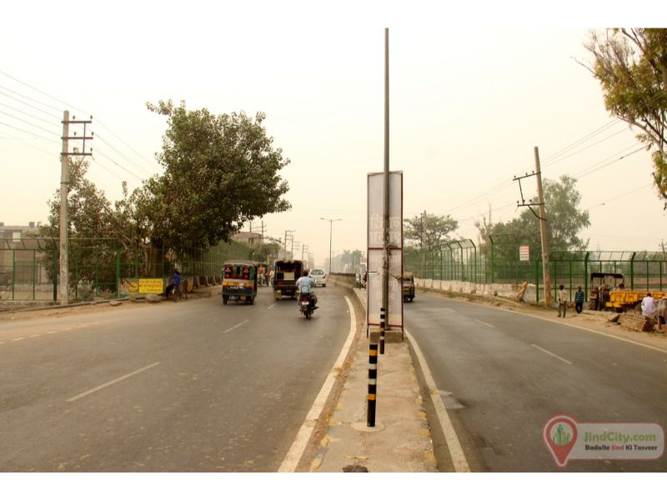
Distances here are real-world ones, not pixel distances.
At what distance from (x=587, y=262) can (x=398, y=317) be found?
22.4 m

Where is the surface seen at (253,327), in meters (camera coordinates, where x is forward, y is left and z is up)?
(16.50, 2.67, -2.59)

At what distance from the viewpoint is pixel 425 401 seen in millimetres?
7633

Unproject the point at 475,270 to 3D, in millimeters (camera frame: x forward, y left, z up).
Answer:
(37625, -10886, -1564)

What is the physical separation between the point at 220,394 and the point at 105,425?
6.45 ft

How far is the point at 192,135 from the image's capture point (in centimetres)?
3169

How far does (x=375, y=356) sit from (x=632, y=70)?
53.3ft

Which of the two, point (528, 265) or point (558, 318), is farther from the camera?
point (528, 265)

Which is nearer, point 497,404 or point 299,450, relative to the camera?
point 299,450

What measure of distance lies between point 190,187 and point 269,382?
81.0 feet

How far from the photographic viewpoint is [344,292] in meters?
40.1

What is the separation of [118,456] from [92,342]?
835 cm

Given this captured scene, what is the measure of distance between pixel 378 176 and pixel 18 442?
10495 mm

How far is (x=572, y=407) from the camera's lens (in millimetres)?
7141

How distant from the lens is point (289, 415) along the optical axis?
6707 millimetres

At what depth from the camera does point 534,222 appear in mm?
72438

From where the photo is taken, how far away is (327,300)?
104 ft

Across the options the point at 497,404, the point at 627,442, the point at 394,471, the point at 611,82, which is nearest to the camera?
the point at 394,471

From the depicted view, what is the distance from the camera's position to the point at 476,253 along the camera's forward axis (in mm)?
36906

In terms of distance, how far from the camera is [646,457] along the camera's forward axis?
207 inches

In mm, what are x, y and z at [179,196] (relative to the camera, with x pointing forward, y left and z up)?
(31516, 9868, 3450)

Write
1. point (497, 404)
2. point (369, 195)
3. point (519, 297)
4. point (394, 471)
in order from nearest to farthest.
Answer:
point (394, 471)
point (497, 404)
point (369, 195)
point (519, 297)
